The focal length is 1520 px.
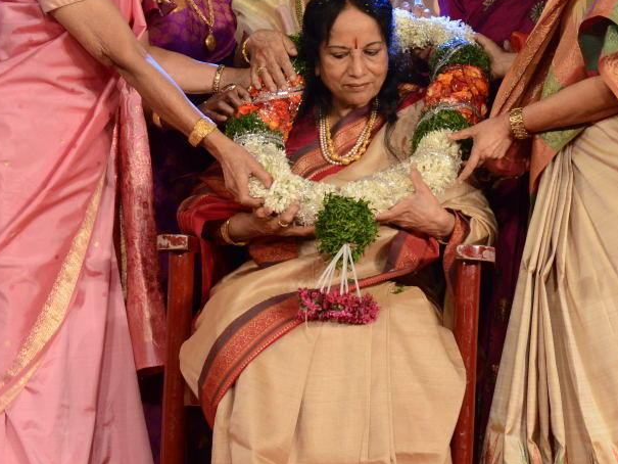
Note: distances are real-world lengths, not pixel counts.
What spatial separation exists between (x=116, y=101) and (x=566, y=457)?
4.59ft

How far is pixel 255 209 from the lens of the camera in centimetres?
359

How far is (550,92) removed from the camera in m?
3.74

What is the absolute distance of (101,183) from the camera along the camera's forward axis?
381 cm

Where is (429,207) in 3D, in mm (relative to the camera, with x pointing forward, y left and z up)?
(3537, -280, 56)

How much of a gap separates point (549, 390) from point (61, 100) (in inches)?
53.5

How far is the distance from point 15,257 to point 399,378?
95 cm

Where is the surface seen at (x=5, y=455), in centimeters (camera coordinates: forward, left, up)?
(364, 69, -51)

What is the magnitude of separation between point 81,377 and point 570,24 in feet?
4.82

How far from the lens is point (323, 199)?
358 centimetres

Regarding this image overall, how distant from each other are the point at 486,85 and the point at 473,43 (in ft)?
0.40

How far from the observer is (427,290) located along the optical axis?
12.4ft

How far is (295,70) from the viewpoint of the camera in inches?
152

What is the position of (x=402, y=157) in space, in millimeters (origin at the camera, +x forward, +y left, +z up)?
(3786, -234, 184)

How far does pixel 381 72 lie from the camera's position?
375 cm

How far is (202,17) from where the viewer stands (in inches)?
164

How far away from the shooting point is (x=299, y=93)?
3.81 m

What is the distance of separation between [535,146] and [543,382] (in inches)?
22.9
